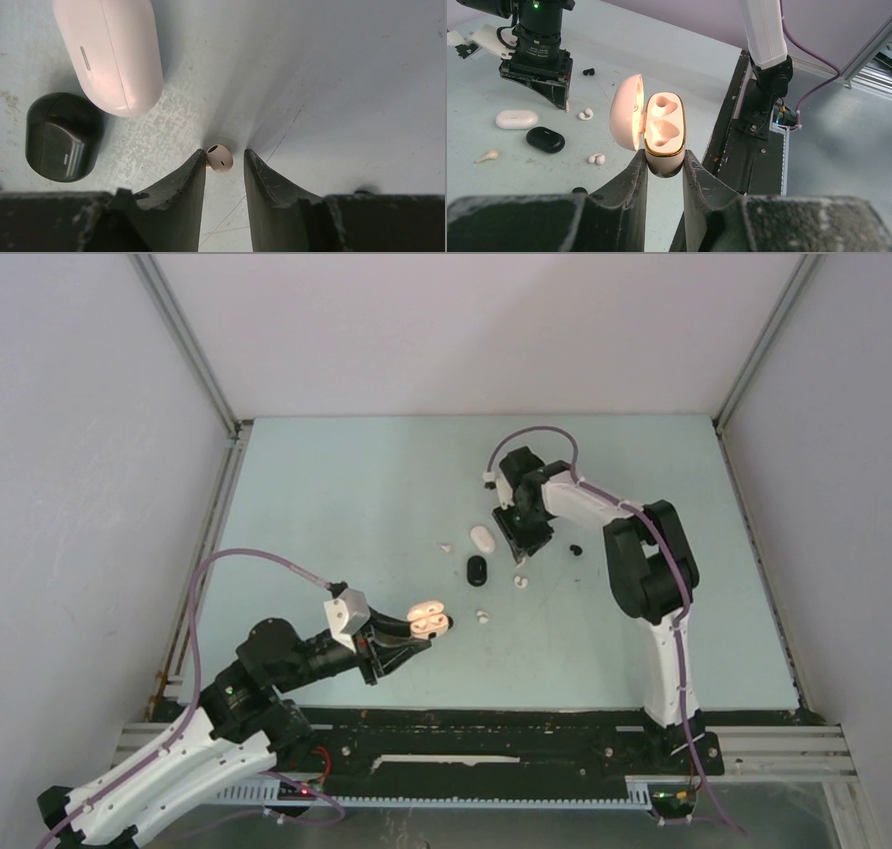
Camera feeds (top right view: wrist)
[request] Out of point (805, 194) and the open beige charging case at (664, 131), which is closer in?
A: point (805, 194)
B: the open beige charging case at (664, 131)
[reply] B: the open beige charging case at (664, 131)
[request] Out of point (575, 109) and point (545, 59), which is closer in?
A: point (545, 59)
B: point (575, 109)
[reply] A: point (545, 59)
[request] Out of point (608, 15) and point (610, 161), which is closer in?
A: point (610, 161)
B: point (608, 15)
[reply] A: point (610, 161)
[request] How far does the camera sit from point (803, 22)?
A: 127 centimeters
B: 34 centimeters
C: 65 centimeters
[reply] C: 65 centimeters
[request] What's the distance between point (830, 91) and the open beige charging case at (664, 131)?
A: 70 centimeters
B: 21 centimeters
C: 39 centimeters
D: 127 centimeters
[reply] A: 70 centimeters
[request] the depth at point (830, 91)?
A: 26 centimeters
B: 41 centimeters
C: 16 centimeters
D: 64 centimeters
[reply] D: 64 centimeters
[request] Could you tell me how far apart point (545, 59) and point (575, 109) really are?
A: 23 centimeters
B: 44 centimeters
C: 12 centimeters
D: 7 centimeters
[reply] C: 12 centimeters
